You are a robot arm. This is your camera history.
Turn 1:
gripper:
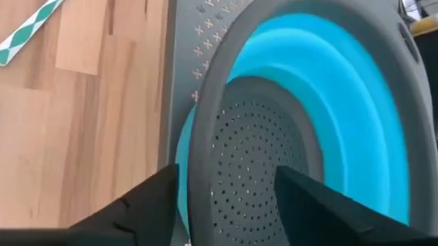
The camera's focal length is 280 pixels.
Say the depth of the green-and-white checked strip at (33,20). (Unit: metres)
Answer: 0.261 metres
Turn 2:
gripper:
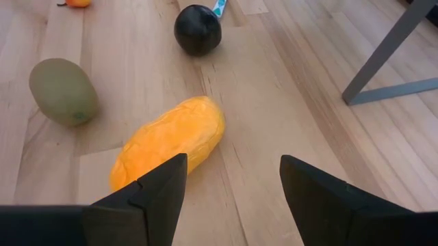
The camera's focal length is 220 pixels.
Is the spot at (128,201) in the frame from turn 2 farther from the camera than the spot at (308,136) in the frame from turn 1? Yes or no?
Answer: No
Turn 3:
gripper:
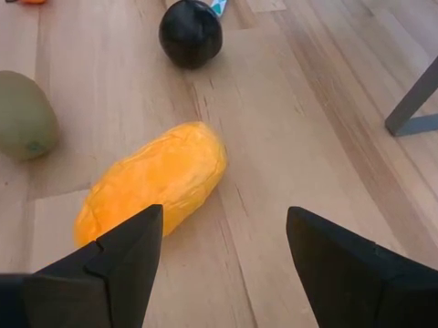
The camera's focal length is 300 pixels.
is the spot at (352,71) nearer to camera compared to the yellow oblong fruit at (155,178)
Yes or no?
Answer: No
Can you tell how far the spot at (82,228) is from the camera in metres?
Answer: 0.158 metres
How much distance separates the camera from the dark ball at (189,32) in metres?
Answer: 0.249 metres
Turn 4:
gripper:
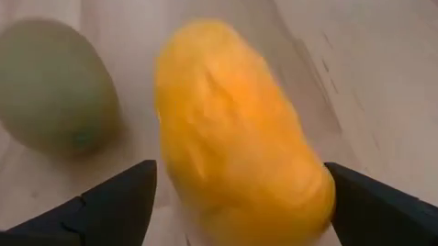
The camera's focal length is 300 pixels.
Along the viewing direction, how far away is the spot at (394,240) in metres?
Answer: 0.070 metres
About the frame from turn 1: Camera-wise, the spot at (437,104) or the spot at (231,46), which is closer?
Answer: The spot at (231,46)
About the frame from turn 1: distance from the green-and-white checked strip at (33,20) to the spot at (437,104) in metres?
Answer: 2.389 metres
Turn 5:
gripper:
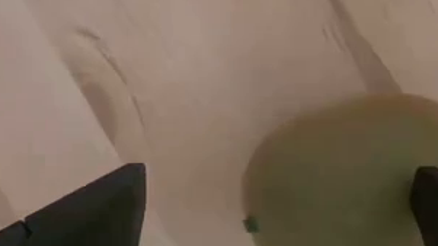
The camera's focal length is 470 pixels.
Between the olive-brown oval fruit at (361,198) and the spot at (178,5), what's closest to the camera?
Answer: The olive-brown oval fruit at (361,198)
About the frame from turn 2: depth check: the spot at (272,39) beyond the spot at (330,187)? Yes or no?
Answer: Yes
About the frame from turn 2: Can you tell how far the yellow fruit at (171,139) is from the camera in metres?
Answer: 0.170 metres
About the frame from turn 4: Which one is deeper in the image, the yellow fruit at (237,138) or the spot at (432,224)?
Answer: The yellow fruit at (237,138)
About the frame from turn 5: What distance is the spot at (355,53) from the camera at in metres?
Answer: 0.155 metres
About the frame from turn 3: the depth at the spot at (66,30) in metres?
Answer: 0.299 metres
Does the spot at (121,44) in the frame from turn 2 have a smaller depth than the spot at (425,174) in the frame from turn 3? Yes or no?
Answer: No
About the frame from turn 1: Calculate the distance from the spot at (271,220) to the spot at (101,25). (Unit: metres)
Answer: 0.271 metres
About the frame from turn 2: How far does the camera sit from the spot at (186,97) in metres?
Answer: 0.250 metres
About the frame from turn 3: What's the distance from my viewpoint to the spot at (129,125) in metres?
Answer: 0.245 metres
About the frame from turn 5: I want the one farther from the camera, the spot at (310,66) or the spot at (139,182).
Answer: The spot at (310,66)
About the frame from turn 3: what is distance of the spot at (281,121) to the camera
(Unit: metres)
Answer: 0.259 metres
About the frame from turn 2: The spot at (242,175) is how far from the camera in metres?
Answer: 0.208 metres
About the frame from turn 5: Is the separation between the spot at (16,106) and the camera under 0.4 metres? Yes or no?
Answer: Yes
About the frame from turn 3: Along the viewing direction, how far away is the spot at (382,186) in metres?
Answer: 0.233 metres
